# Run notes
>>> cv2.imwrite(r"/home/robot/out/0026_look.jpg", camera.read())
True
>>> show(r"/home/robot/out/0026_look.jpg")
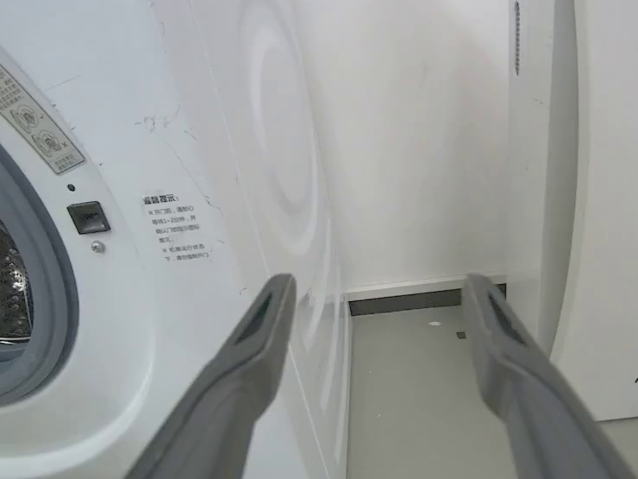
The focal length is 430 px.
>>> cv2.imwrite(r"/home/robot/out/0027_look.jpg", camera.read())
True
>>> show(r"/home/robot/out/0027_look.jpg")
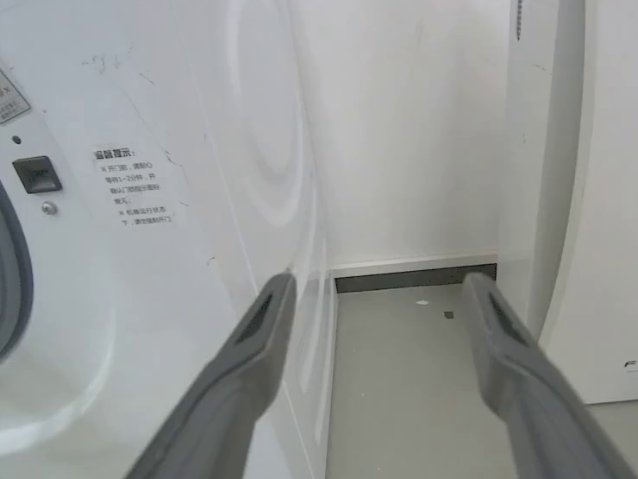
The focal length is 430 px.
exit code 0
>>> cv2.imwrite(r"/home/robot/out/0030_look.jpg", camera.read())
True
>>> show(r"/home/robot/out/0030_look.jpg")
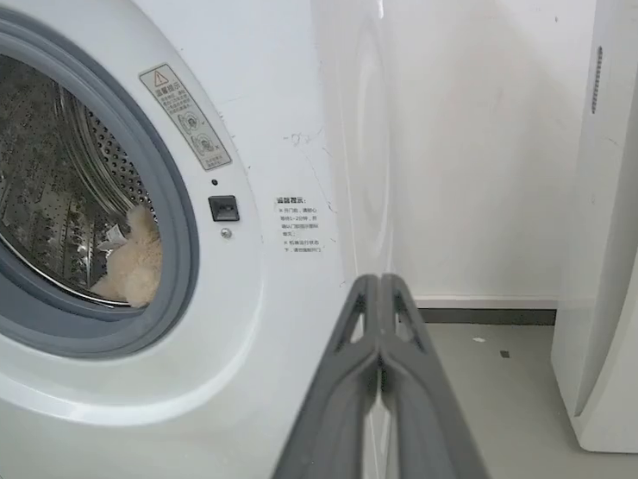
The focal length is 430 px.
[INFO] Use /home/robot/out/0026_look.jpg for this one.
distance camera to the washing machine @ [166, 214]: 0.284 m
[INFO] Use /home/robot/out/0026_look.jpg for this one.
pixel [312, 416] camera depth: 0.445 m
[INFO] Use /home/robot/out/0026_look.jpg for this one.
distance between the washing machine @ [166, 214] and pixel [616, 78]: 0.386 m
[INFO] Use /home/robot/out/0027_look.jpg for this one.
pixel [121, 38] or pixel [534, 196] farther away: Pixel [534, 196]
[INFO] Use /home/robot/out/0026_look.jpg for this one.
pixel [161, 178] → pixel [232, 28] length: 0.153 m
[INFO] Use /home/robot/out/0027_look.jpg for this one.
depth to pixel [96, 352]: 0.352 m
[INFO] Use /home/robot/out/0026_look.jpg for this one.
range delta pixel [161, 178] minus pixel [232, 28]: -0.079 m
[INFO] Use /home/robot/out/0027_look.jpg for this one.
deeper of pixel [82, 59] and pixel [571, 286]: Pixel [571, 286]
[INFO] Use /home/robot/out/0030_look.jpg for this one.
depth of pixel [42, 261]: 0.594 m
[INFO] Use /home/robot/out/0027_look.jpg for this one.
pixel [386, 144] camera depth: 0.766 m
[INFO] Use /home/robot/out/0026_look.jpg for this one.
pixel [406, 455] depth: 0.613 m
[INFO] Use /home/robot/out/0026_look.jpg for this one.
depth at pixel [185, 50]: 0.263 m
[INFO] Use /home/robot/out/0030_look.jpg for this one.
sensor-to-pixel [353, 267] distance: 0.364 m
